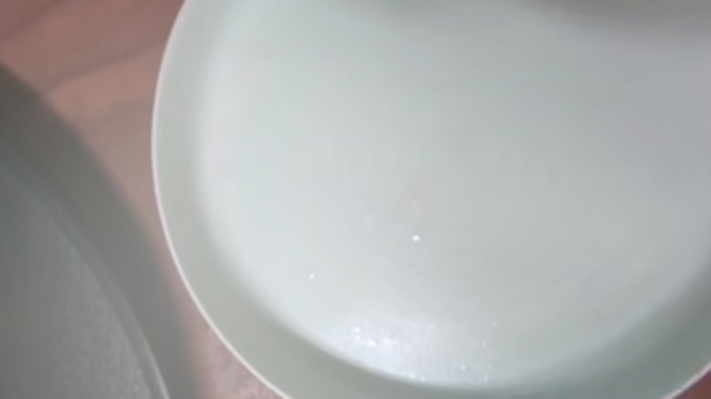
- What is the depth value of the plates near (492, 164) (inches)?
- 8.2 inches.
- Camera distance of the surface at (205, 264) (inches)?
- 8.4 inches.
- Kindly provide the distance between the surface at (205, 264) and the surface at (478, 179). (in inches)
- 3.7 inches.
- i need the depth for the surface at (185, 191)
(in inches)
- 8.3 inches.
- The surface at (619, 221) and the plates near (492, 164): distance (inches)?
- 1.7 inches.
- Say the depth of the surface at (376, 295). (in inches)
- 8.8 inches.
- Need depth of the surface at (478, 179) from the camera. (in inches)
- 8.3 inches.
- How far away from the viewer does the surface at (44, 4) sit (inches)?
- 9.0 inches.
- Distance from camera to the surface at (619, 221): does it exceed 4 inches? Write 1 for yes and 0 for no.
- 1
